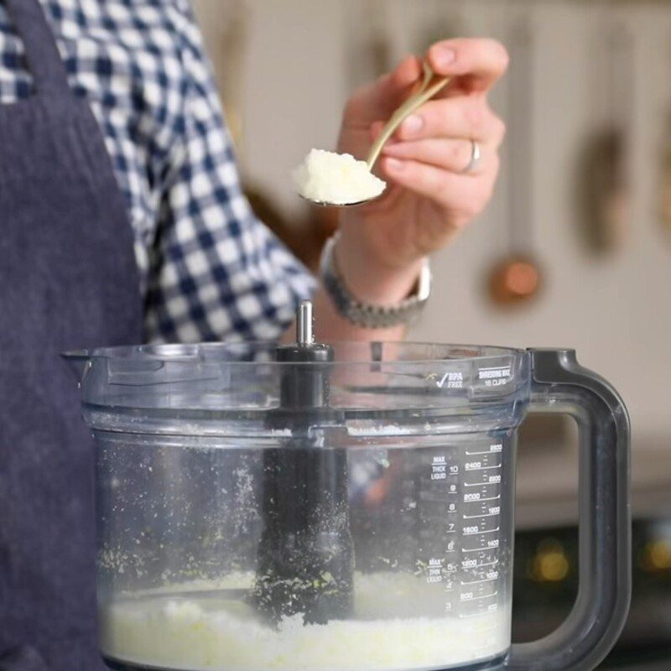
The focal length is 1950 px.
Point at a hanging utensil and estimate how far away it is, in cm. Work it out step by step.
Location: (519, 169)
Opposite edges: (514, 303), (524, 16)
Apparent span = sqrt((524 - 514)^2 + (303 - 16)^2) = 287 px
True span: about 33.0 cm
Depth = focal length * true span / apparent span = 1950 * 33.0 / 287 = 224.2 cm
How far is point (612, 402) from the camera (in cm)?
77.5
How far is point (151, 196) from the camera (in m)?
1.083
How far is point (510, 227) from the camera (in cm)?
223.6
